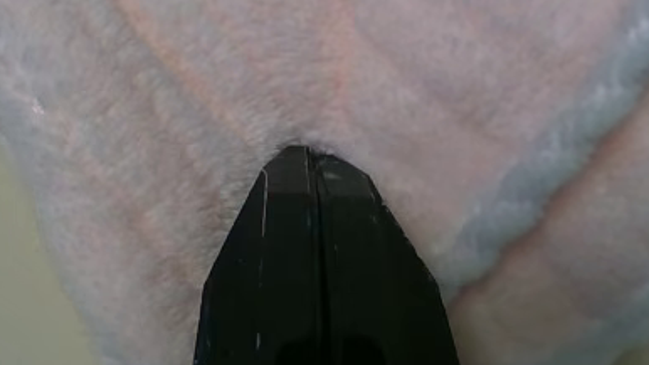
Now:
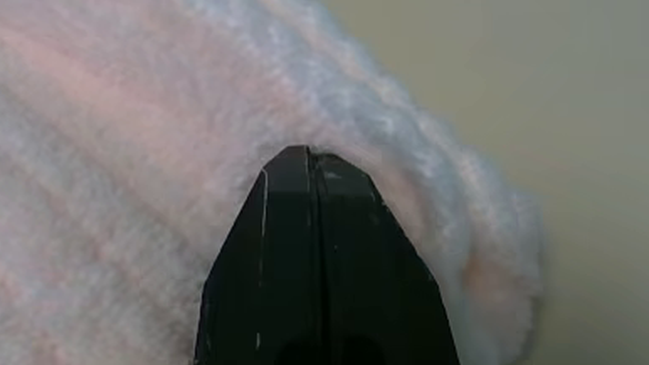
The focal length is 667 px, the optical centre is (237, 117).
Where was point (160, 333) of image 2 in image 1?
hidden
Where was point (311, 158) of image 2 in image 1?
on the gripper
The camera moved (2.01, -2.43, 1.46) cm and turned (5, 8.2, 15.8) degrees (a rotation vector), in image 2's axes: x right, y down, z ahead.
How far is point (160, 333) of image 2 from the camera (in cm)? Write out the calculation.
Match in image 1: hidden, so can't triangulate
Depth ≈ 14.9 cm
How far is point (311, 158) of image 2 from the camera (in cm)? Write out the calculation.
Match in image 1: it moves with the camera, so can't triangulate
Depth ≈ 15.2 cm
